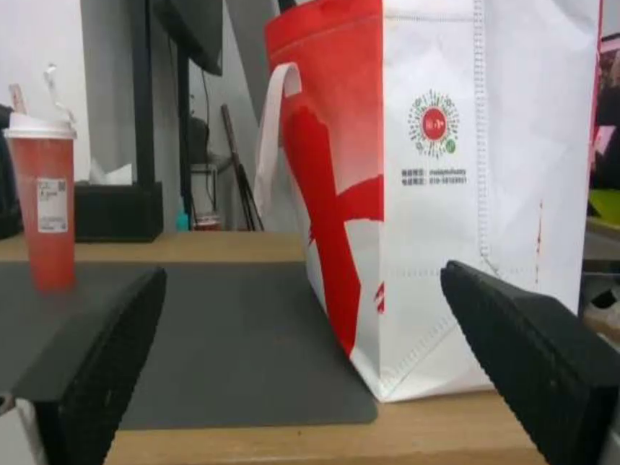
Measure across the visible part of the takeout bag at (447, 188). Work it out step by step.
True size ≈ 30.3 cm
Edge pixels: (255, 183), (587, 193)
Apparent size = √((587 − 255)² + (193 − 183)²) = 332 px
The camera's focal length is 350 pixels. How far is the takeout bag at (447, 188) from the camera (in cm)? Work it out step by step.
Distance from the camera = focal length × true size / apparent size = 350 × 30.3 / 332 = 31.9 cm
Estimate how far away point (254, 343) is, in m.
0.40
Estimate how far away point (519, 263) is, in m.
0.30
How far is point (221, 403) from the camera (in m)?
0.30
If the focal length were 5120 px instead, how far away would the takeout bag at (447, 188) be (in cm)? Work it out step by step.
Distance from the camera = focal length × true size / apparent size = 5120 × 30.3 / 332 = 467.3 cm
